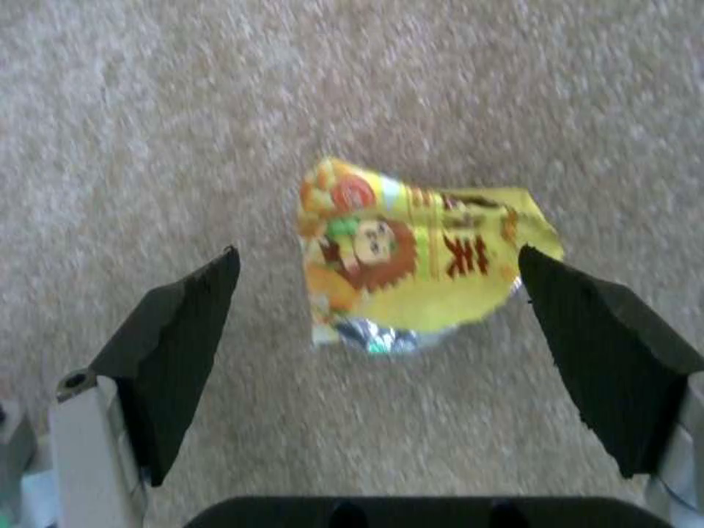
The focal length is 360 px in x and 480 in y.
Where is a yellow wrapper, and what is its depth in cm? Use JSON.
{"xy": [400, 255], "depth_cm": 13.9}
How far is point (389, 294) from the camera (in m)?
0.14
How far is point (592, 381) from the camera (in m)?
0.09
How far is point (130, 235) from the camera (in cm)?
19.6
